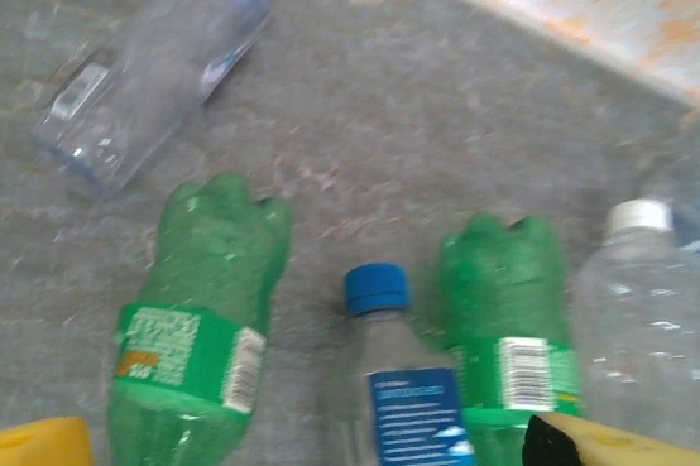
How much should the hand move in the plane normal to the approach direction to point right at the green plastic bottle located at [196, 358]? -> Left by 0.039 m, down by 0.041 m
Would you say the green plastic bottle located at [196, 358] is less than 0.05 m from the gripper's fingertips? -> No
